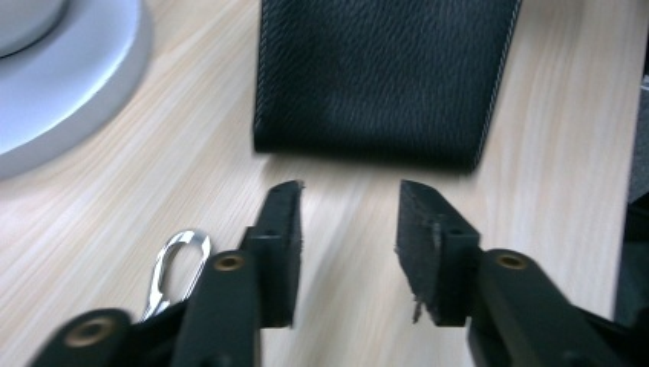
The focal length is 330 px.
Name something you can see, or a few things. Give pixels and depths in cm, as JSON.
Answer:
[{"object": "wallet", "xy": [383, 75], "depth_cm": 14.1}, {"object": "silver key clip", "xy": [179, 265], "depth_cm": 13.9}]

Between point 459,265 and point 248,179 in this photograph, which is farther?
point 248,179

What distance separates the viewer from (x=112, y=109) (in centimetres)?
16.7

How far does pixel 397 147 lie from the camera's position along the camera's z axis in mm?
143

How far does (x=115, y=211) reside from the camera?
0.491ft

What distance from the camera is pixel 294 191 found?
3.80 inches

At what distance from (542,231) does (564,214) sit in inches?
0.55

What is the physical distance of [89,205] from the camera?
0.15 m

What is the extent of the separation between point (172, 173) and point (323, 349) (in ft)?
0.34

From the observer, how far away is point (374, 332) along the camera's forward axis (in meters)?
0.13

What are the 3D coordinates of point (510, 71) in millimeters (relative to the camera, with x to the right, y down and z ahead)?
(101, -60, 177)

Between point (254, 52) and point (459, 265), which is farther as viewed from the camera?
point (254, 52)

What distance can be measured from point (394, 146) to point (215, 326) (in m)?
0.11

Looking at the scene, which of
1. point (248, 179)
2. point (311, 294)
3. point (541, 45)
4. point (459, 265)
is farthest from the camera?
point (541, 45)

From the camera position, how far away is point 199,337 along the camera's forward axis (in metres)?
0.05

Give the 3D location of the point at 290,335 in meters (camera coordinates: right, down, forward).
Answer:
(-0.013, 0.059, 0.128)

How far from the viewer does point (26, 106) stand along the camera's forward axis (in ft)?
0.52
